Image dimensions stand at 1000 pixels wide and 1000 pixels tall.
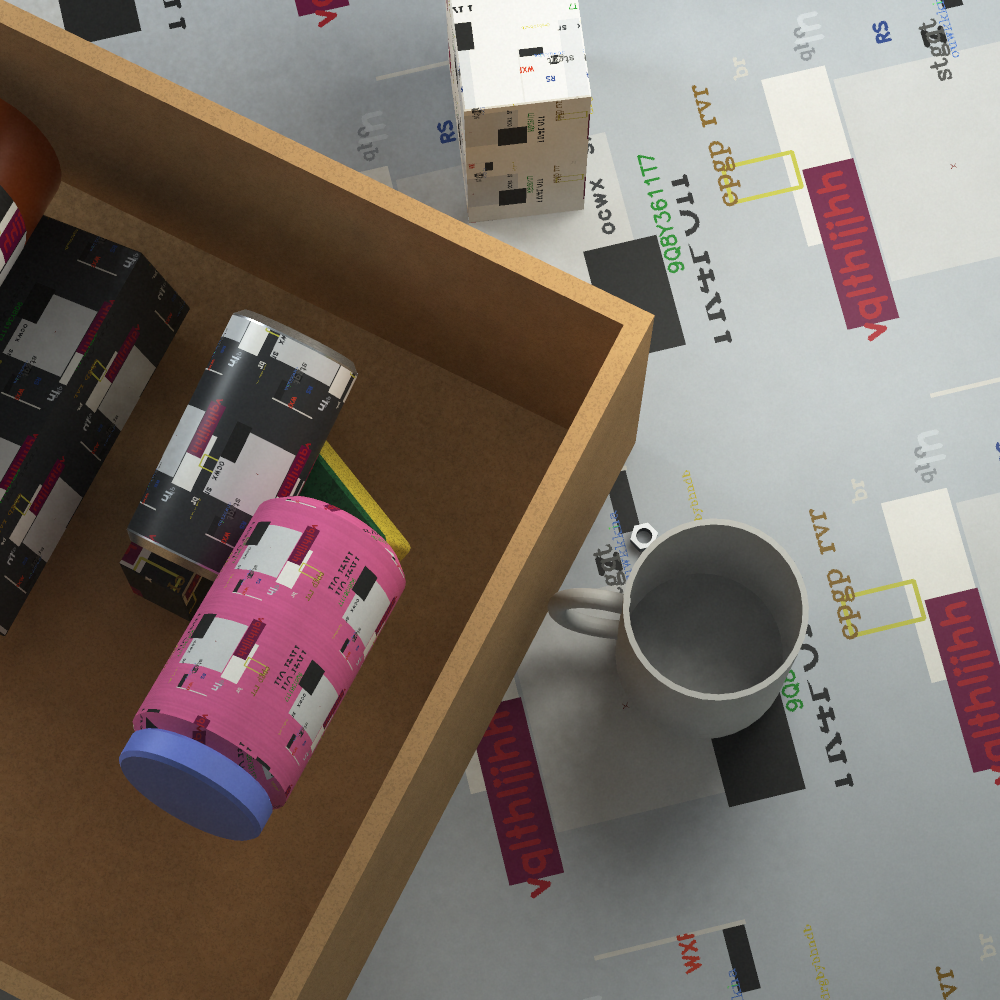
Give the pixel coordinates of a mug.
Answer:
(700, 626)

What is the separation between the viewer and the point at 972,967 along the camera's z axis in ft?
4.833

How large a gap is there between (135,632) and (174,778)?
253 millimetres

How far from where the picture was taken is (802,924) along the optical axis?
4.852 ft

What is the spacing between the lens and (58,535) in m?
1.473

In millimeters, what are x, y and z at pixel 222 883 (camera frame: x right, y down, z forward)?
(-141, 195, 1483)

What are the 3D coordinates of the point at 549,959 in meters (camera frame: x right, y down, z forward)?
(0.025, 0.232, 1.475)

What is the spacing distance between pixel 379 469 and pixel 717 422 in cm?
18.0

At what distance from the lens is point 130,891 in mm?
1482

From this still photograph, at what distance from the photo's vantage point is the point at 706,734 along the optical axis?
1488mm

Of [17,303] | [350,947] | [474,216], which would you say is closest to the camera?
[350,947]

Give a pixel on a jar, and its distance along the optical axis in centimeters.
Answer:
(263, 667), 127.7 centimeters

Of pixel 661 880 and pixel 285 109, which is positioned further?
pixel 285 109

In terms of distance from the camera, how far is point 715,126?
1585mm

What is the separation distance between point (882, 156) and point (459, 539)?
0.313 metres

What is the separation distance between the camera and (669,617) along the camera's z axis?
59.61 inches

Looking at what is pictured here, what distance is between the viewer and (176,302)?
149.2 cm

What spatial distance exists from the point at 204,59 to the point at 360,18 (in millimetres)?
88

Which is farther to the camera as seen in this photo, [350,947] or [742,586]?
[742,586]
